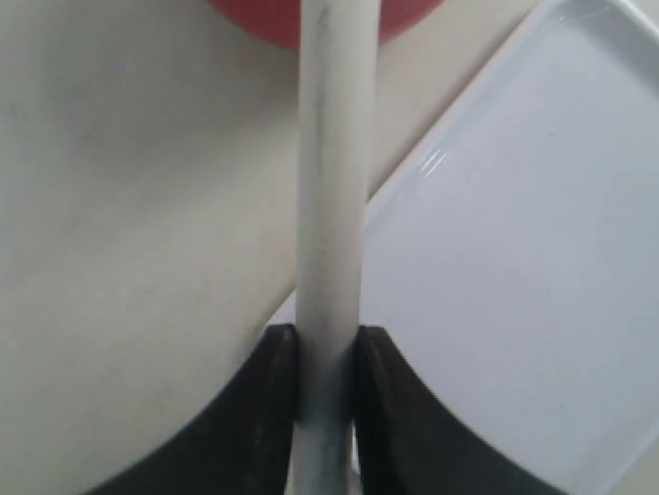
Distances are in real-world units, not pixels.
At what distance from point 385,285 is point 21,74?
0.21 metres

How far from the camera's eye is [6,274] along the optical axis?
268 mm

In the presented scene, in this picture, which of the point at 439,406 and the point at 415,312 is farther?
the point at 415,312

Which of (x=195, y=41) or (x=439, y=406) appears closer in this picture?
(x=439, y=406)

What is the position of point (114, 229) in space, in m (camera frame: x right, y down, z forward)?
(-0.111, -0.009, 0.267)

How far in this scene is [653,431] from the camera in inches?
11.34

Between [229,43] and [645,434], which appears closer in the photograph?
[229,43]

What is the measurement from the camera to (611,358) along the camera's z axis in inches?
11.12

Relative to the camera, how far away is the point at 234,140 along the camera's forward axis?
10.40 inches

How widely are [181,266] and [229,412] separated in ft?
0.66

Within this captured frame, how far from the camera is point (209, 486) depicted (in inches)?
2.41

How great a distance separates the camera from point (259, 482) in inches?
2.47

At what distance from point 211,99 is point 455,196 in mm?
136

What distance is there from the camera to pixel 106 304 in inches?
10.68

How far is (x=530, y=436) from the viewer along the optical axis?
0.938 ft

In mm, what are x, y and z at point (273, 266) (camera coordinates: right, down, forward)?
(-30, 10, 272)

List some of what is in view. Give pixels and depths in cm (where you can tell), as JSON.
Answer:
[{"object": "stick", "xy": [335, 155], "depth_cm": 9.8}, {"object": "drum", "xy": [255, 13]}]

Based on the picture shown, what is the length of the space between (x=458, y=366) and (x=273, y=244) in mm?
118
